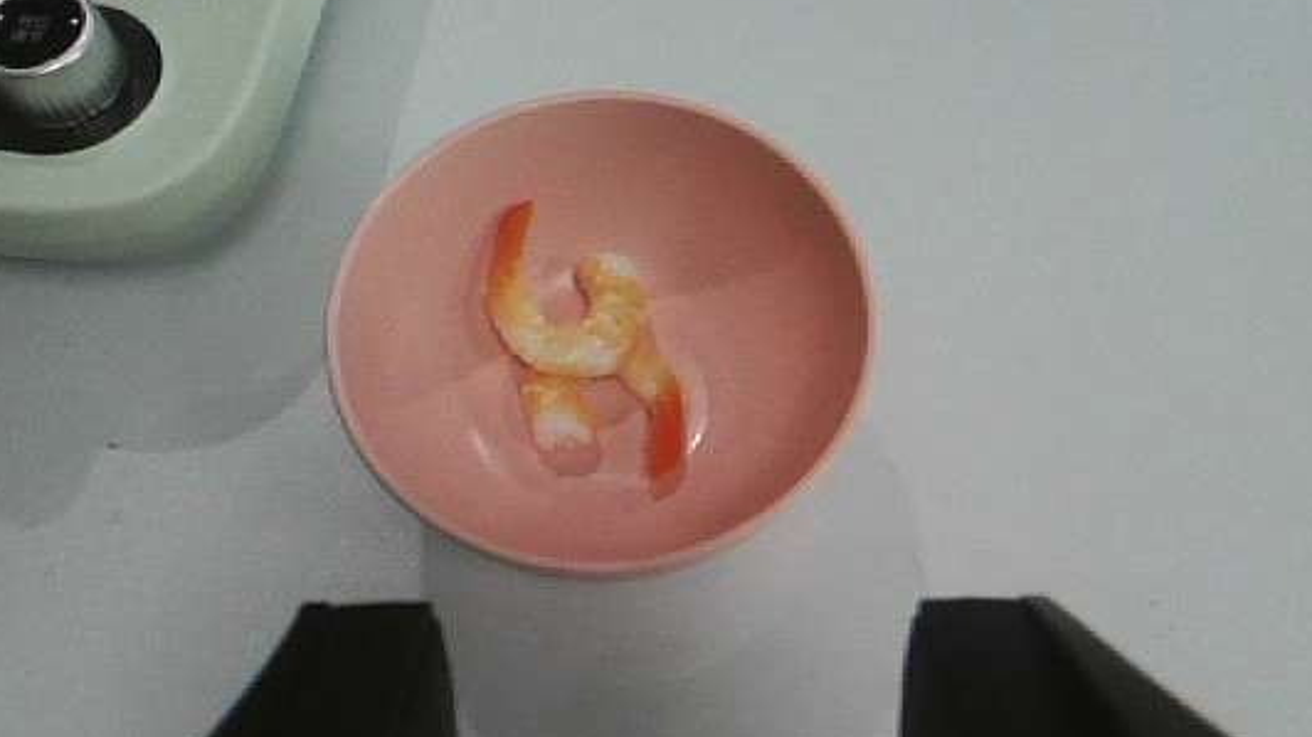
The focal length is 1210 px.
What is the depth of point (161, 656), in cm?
32.1
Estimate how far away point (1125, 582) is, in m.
0.327
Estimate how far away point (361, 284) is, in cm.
30.6
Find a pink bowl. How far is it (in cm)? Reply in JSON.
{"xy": [746, 252], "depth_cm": 33.8}
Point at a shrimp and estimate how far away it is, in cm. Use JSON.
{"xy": [588, 346], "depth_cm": 33.6}
